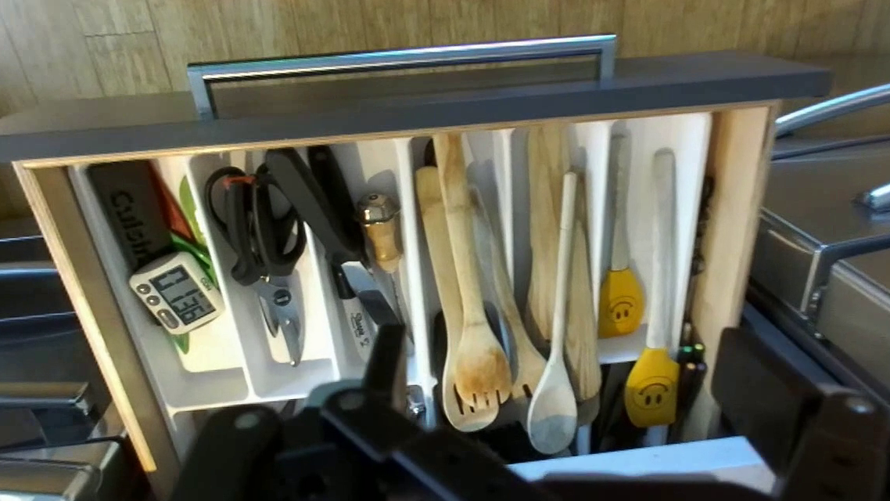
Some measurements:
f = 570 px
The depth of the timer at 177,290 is 56.2 cm.
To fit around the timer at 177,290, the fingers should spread 6.4 cm.
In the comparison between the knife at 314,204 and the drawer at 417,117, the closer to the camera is the drawer.
